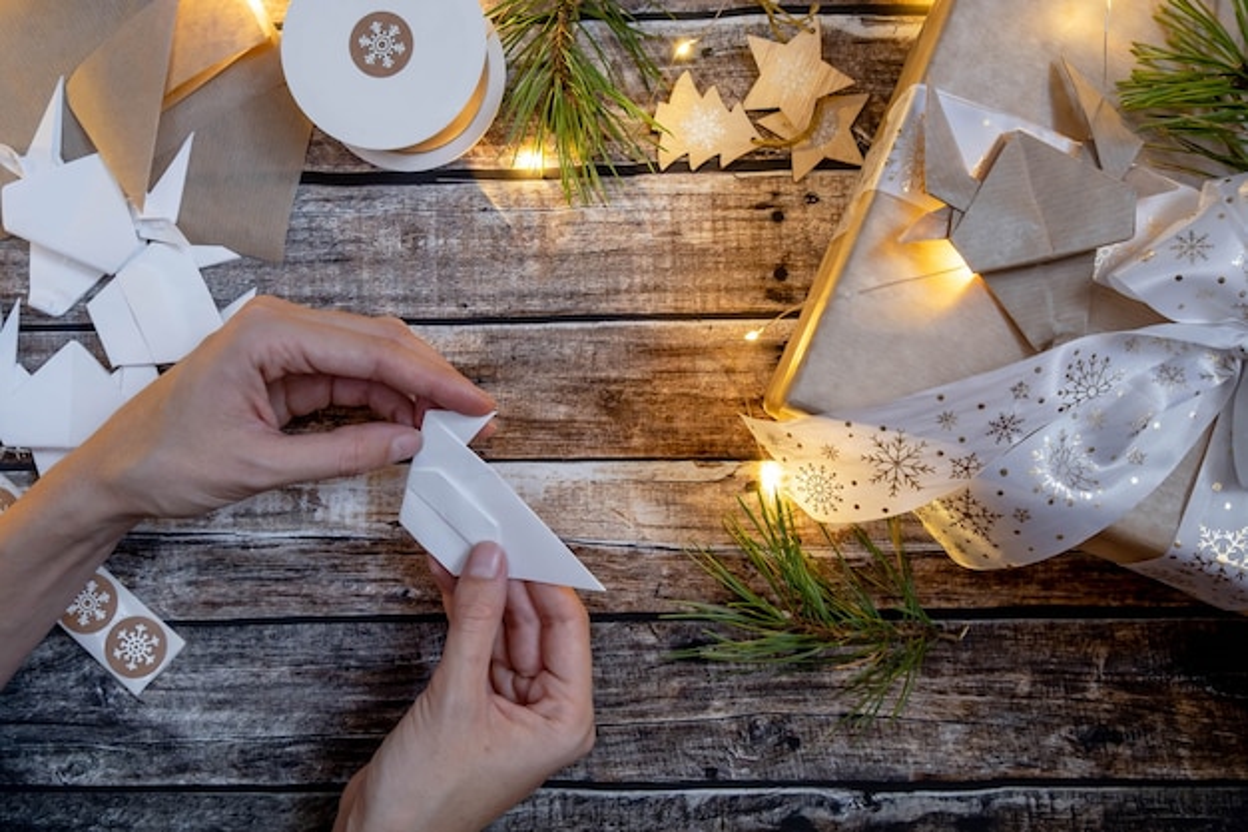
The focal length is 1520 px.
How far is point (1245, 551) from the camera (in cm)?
53.1
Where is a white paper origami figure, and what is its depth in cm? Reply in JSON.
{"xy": [160, 284], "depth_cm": 63.3}
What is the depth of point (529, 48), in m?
0.622
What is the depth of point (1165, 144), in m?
0.545
